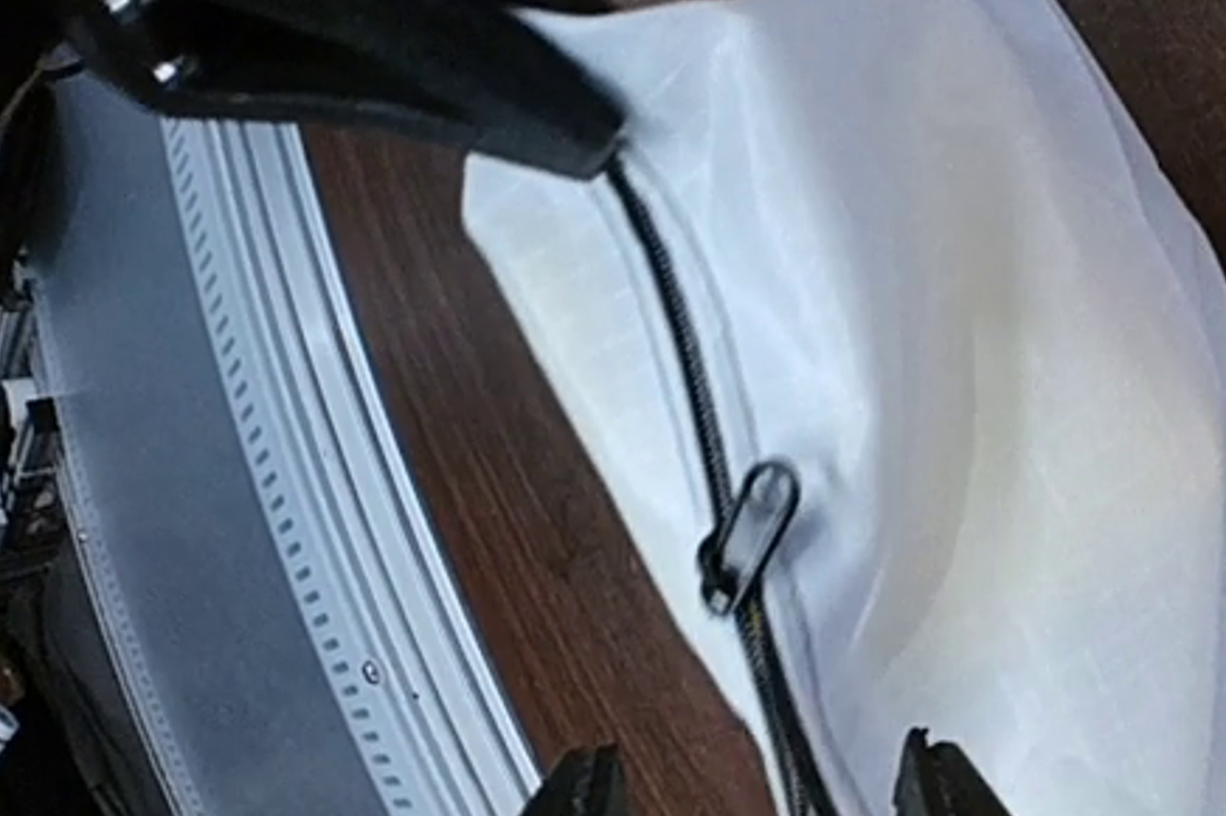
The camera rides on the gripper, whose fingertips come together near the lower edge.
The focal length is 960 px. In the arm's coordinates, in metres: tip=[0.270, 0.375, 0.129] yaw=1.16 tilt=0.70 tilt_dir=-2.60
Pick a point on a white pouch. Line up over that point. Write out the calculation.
White pouch: pixel (1053, 558)
Spot straight below the gripper: (834, 729)
Offset right in the picture ~ 0.019 m
Offset up in the picture ~ 0.018 m
Picture right, in the arm's axes = (cos(yaw), sin(yaw)) = (cos(1.16), sin(1.16)) = (0.399, 0.917)
Picture up, in the arm's axes = (-sin(yaw), cos(yaw)) = (-0.917, 0.399)
Move = offset right * picture right + offset up * picture up = 0.019 * (0.399, 0.917) + 0.018 * (-0.917, 0.399) = (-0.009, 0.025) m
Target = tip + move = (0.270, 0.375) + (-0.009, 0.025) = (0.261, 0.400) m
Length of the move = sqrt((-0.009)**2 + 0.025**2) = 0.027 m
Lined up before moving (within 0.02 m)? 0.027 >= 0.02, so no
